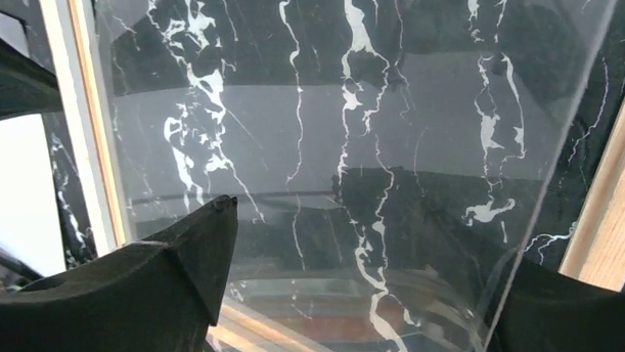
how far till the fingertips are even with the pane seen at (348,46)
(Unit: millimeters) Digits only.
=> 86
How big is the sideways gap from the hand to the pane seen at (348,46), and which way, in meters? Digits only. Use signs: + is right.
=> 0.011
